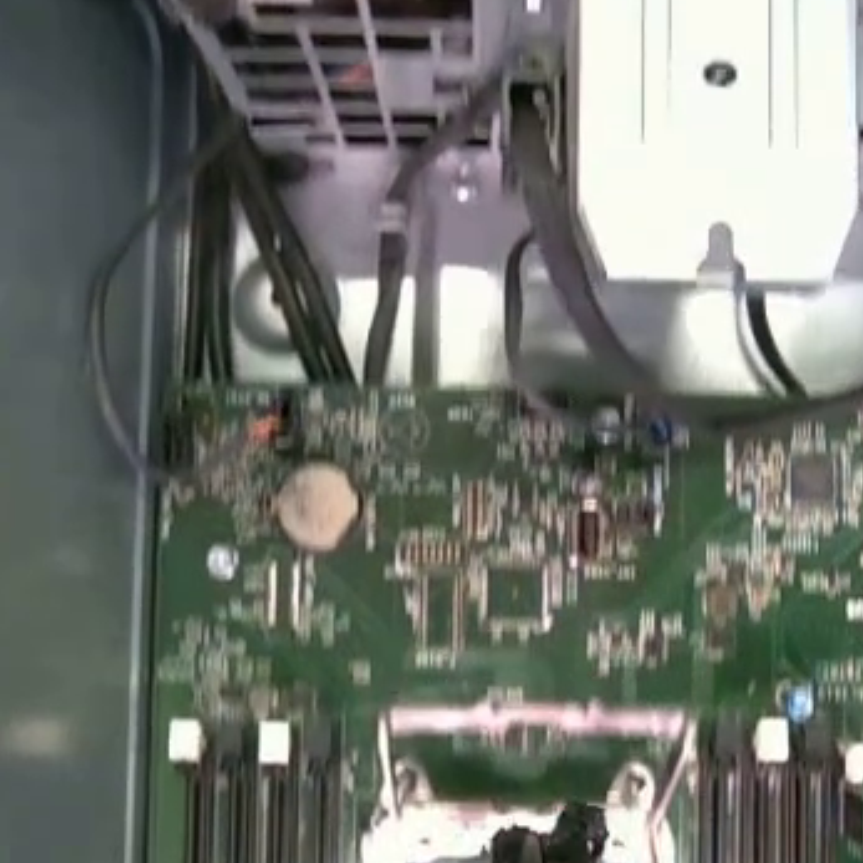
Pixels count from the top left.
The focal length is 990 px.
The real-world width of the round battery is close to 2 centimeters.
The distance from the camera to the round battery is 24 centimeters.
